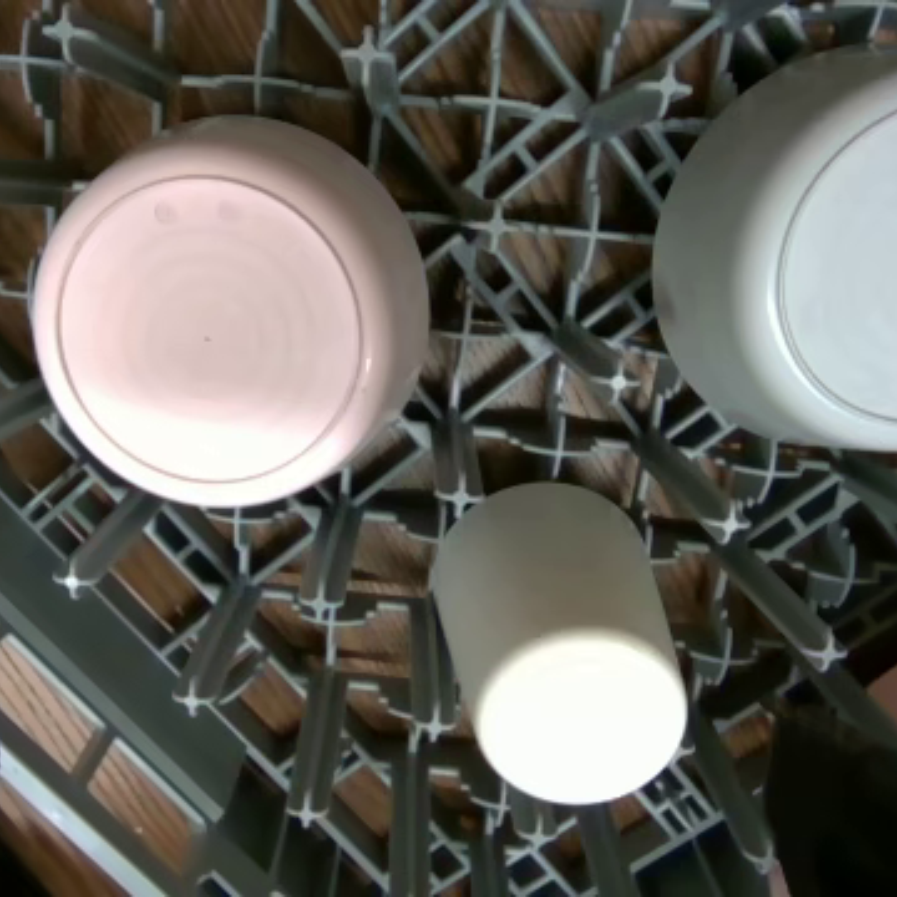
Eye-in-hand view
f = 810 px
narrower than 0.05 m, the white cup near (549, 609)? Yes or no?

No

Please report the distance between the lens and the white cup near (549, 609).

About 0.216 m

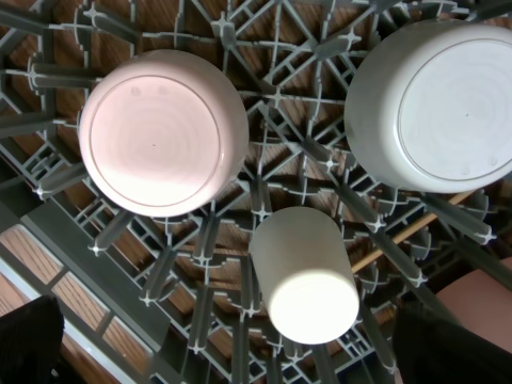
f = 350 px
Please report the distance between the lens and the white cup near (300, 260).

About 0.216 m

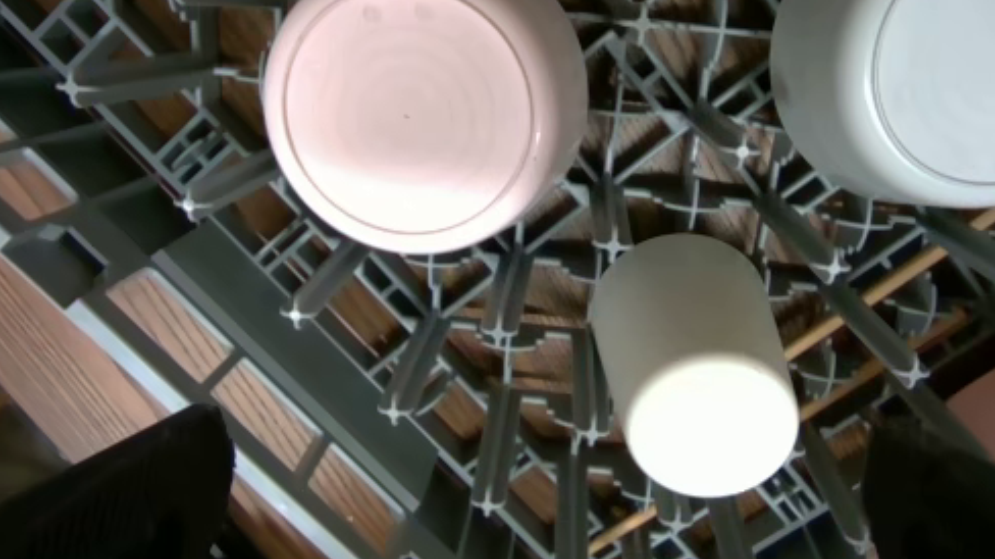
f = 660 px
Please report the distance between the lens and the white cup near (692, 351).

About 0.210 m

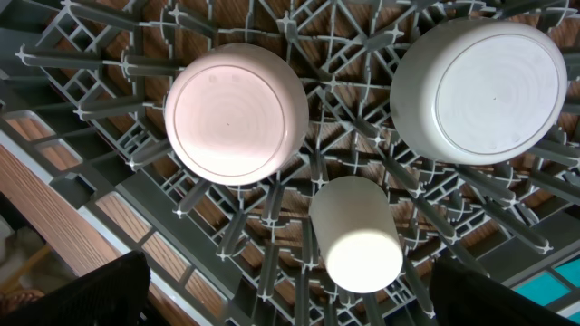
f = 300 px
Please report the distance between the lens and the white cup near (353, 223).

About 0.216 m

